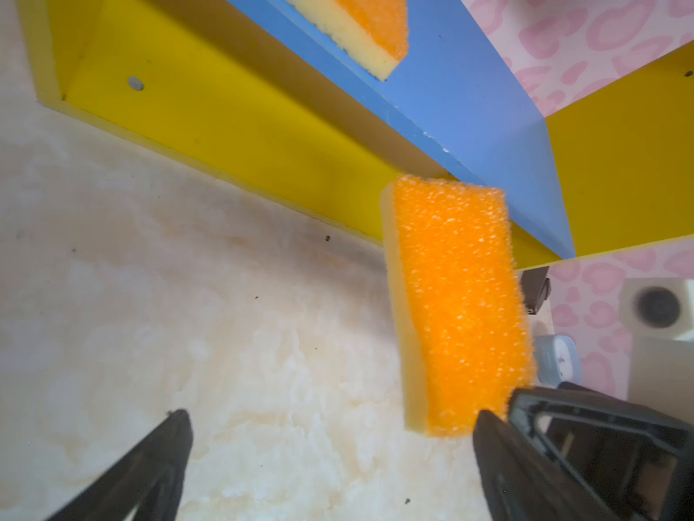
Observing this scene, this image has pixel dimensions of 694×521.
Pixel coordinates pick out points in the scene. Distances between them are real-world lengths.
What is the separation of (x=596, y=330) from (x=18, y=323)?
3.084 ft

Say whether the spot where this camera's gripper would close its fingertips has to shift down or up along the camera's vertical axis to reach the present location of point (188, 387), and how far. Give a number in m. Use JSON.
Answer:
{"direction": "down", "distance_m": 0.031}

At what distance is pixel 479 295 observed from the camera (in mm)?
146

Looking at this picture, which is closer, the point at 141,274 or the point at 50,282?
the point at 50,282

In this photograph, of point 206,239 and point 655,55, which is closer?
point 206,239

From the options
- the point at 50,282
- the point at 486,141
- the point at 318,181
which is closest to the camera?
the point at 50,282

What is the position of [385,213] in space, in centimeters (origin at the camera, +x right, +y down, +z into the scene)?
(2.0, -2.3, 15.3)

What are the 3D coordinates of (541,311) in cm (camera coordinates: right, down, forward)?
(43.9, 10.7, 68.8)

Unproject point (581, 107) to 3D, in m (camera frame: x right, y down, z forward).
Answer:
(0.309, -0.189, 0.405)

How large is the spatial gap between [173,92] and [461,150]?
22.4 centimetres

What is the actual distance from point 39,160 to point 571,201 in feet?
1.71

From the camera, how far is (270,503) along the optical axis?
0.21 m

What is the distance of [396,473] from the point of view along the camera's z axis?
30.1 centimetres

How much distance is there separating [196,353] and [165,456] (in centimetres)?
13.8

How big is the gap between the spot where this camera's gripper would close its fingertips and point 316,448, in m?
0.18

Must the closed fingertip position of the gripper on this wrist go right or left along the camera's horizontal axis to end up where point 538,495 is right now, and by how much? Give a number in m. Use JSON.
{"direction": "right", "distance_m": 0.049}

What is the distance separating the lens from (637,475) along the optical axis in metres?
0.15

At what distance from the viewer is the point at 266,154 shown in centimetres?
26.4

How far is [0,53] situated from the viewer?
0.539 feet

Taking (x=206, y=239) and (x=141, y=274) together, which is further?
(x=206, y=239)

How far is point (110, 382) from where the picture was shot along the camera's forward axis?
0.550ft

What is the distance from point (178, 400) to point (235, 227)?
0.13 metres

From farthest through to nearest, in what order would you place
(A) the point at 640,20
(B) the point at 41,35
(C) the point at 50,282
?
(A) the point at 640,20 > (C) the point at 50,282 > (B) the point at 41,35

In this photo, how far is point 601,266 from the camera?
28.81 inches

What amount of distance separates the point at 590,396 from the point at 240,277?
23.4 centimetres

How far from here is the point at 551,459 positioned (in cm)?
14.4

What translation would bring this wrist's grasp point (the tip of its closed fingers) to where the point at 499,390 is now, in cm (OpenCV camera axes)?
(7.7, 0.6, 4.6)
